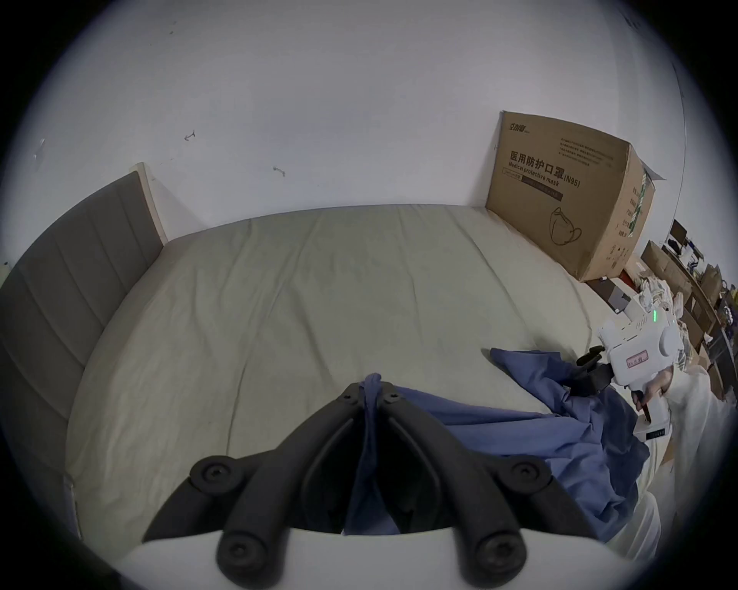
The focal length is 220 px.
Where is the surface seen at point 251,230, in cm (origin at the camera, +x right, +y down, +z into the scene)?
(-39.4, -22.1, 64.8)

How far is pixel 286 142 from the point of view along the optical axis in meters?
0.609

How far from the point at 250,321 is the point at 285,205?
0.578m

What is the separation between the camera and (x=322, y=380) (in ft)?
0.918

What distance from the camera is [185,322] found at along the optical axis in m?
0.342

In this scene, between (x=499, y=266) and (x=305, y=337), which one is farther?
(x=499, y=266)

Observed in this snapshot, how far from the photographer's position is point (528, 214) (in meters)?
0.679

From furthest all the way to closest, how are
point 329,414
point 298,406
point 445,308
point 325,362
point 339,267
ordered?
point 339,267
point 445,308
point 325,362
point 298,406
point 329,414

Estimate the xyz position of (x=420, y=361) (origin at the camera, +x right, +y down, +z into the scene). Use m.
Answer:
(0.075, 0.096, 0.306)

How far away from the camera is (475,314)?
37.8 centimetres

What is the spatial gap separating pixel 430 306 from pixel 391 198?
2.012ft

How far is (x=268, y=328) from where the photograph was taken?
0.345m

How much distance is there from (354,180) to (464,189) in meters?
0.501

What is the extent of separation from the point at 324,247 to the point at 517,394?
522mm

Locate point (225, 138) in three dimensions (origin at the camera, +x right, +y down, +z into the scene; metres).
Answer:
(-0.510, -0.558, 0.527)

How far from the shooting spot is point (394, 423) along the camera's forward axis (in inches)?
2.94

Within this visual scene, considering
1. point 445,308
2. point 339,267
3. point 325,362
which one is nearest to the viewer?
point 325,362

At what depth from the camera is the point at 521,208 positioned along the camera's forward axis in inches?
27.91

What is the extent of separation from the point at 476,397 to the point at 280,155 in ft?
2.876

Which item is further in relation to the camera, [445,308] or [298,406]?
[445,308]

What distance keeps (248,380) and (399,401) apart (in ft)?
0.891

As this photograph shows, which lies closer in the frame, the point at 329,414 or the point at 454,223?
the point at 329,414

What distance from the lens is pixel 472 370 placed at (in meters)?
0.292
